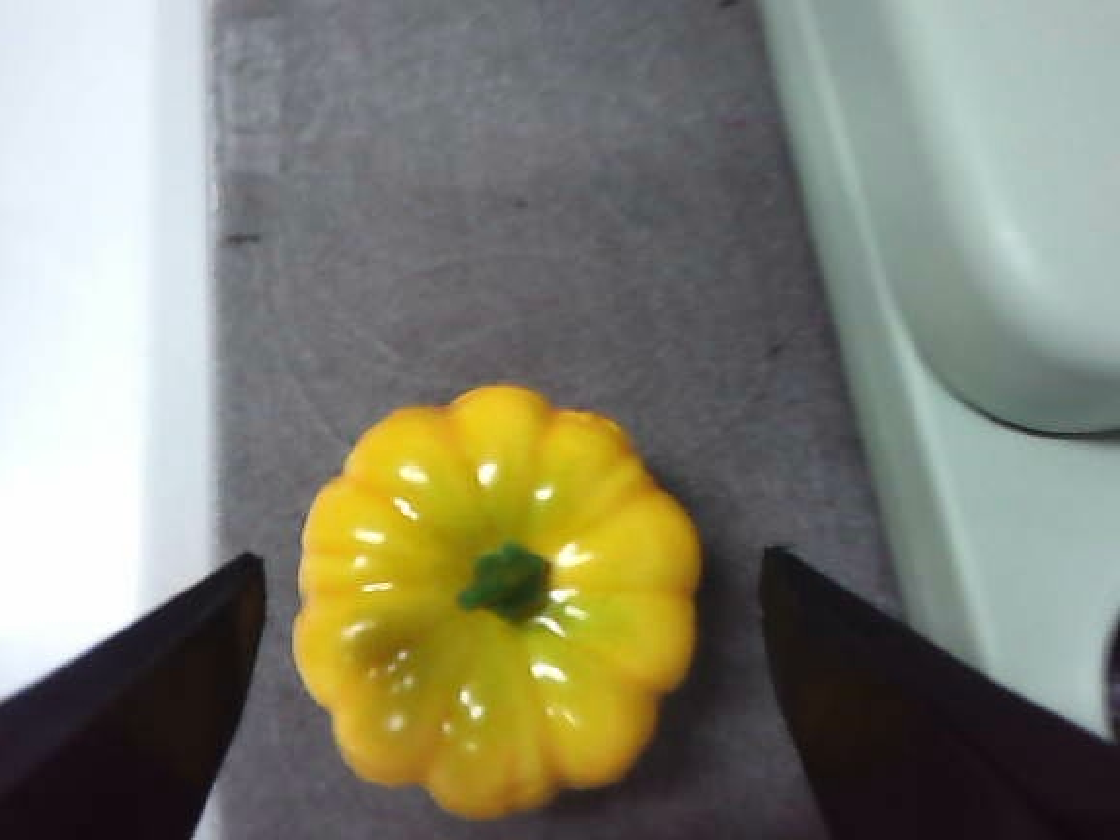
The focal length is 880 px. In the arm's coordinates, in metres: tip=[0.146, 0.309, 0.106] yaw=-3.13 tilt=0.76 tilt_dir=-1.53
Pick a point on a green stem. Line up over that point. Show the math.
Green stem: pixel (511, 575)
Going straight down, the gripper lands at: (519, 609)
Gap right in the picture ≈ -0.002 m
Gap up in the picture ≈ 0.005 m
Picture right, in the arm's axes = (cos(yaw), sin(yaw)) = (cos(-3.13), sin(-3.13)) = (-1.000, -0.012)
Picture up, in the arm's axes = (-sin(yaw), cos(yaw)) = (0.012, -1.000)
Move = gap right × picture right + gap up × picture up = -0.002 × (-1.000, -0.012) + 0.005 × (0.012, -1.000) = (0.002, -0.005) m
New position = tip + move = (0.146, 0.309) + (0.002, -0.005) = (0.148, 0.304) m
Length of the move = √(0.002² + (-0.005)²) = 0.005 m
Lined up to begin with (within 0.02 m)? 0.005 < 0.02, so yes
